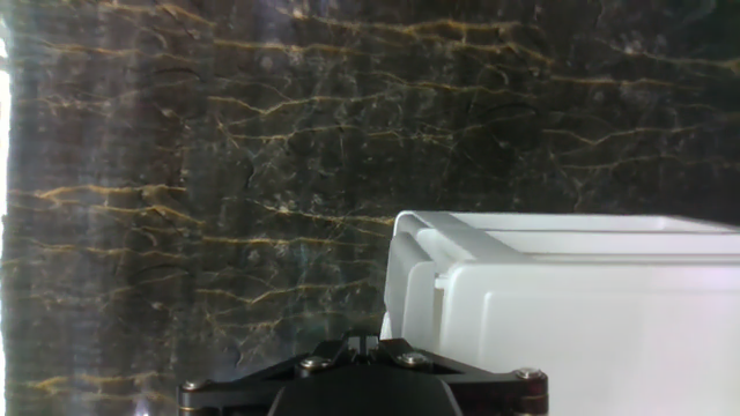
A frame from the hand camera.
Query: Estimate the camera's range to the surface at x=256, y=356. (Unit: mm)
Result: 412 millimetres
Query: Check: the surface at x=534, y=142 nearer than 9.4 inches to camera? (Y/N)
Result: N
